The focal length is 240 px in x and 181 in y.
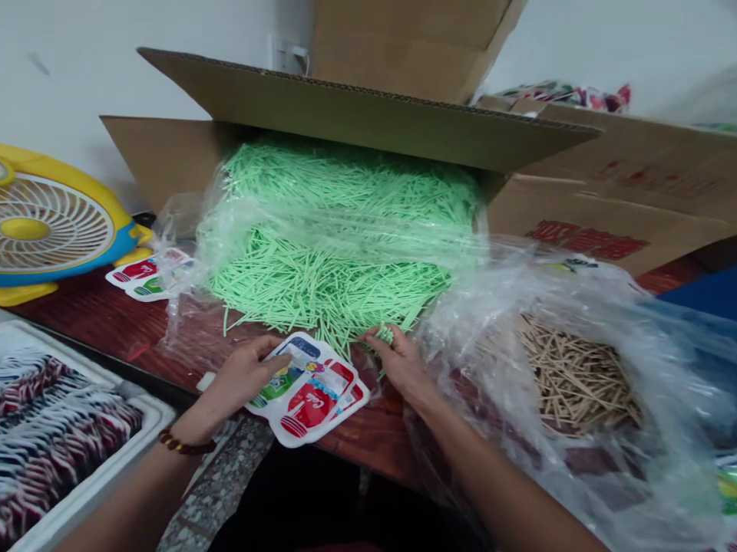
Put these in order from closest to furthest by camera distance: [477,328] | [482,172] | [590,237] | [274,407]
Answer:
1. [274,407]
2. [477,328]
3. [482,172]
4. [590,237]

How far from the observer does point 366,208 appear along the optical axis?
467mm

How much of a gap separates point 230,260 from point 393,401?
0.41m

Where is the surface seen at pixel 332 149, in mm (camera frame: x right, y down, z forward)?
(-76, -346, 492)

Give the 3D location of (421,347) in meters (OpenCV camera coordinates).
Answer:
(0.083, 0.154, 0.404)

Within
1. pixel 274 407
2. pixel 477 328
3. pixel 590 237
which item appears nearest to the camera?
pixel 274 407

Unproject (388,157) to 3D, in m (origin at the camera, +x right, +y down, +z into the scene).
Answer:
(0.037, -0.319, 0.502)

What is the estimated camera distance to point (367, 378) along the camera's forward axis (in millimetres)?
364

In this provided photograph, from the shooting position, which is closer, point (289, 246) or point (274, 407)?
point (274, 407)

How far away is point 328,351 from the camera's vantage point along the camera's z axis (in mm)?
364

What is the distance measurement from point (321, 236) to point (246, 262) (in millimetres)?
154

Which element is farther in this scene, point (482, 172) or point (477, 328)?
point (482, 172)

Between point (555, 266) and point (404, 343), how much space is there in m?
0.43

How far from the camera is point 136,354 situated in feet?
1.02

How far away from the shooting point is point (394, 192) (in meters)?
0.48

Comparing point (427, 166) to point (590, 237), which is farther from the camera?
point (590, 237)

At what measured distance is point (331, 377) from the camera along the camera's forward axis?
33.2 cm

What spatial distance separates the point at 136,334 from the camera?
328 mm

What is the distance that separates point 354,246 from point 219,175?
29.7 centimetres

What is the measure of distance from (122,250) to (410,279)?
1.766 feet

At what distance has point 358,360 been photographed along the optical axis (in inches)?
15.08

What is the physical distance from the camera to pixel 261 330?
375 millimetres

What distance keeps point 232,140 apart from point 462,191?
451 millimetres
